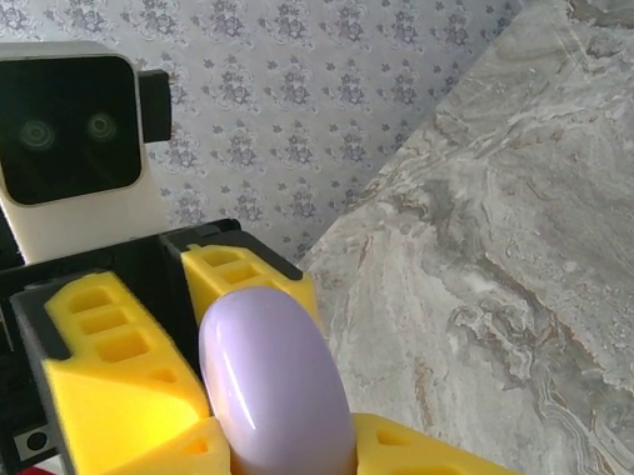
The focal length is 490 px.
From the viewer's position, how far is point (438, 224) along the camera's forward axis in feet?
1.837

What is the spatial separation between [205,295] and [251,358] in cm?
5.6

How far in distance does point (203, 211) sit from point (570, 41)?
1.682 ft

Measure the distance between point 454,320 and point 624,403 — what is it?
15.8cm

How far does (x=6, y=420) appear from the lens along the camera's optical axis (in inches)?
5.62

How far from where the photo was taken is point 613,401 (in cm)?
32.5

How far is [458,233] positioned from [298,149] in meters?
0.298

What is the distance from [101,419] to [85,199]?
0.080m

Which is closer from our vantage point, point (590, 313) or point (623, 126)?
point (590, 313)

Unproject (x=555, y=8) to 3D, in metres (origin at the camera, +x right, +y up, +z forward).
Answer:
(0.305, 0.294, 0.654)

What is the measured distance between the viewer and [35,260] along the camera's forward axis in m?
0.145

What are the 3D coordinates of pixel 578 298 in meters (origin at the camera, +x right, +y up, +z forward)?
(0.203, -0.047, 0.388)

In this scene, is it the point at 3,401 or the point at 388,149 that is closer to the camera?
the point at 3,401

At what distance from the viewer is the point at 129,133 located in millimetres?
152

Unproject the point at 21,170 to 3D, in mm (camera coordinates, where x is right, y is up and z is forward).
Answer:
(-84, 19, 135)

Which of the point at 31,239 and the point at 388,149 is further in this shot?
the point at 388,149

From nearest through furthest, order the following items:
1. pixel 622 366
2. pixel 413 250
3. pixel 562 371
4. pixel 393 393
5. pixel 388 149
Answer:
1. pixel 622 366
2. pixel 562 371
3. pixel 393 393
4. pixel 413 250
5. pixel 388 149

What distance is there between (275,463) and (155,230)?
117 millimetres

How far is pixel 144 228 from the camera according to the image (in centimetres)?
16.5

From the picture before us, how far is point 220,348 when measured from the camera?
81mm

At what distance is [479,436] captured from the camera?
1.223 ft

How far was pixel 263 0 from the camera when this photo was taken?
2.114ft

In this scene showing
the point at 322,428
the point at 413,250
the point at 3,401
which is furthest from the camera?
the point at 413,250
